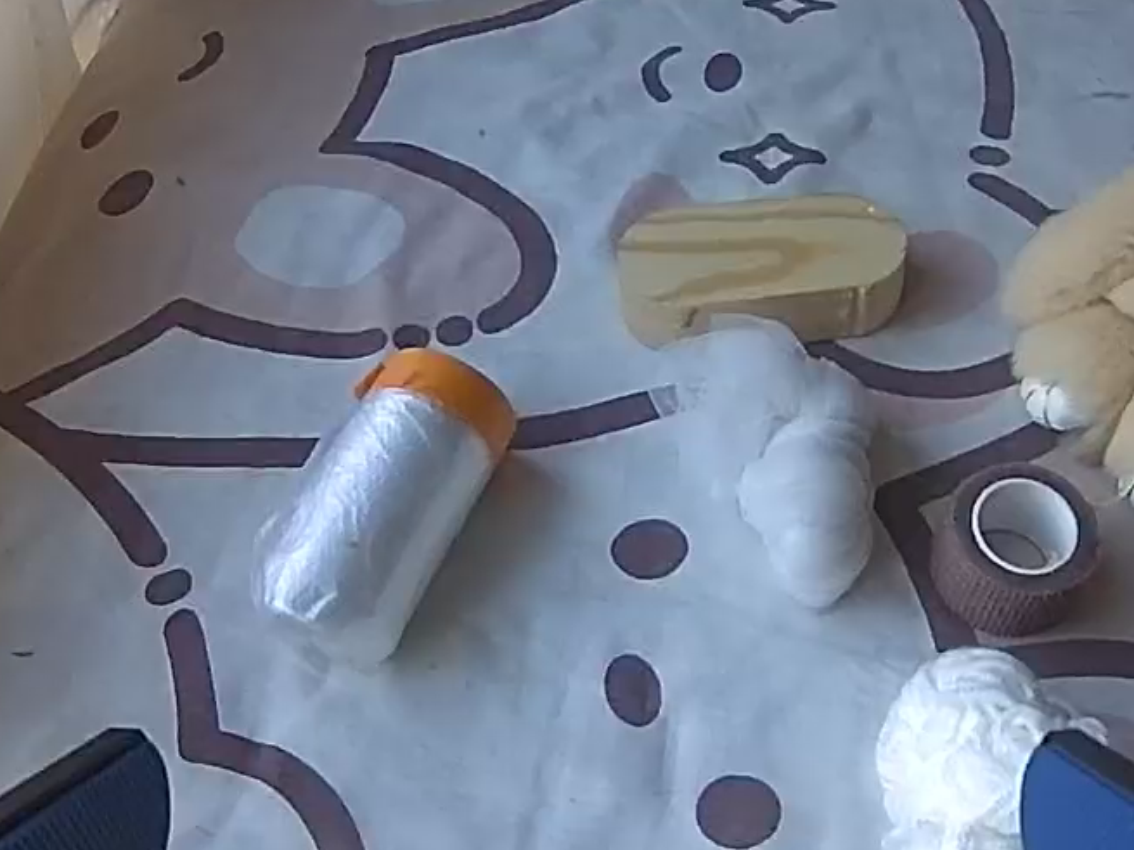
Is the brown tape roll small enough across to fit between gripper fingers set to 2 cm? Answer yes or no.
no
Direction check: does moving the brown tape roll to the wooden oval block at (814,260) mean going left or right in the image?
left
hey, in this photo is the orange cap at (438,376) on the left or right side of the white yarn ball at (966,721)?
left
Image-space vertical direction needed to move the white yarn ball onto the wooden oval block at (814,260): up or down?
up
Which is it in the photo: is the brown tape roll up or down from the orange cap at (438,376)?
down
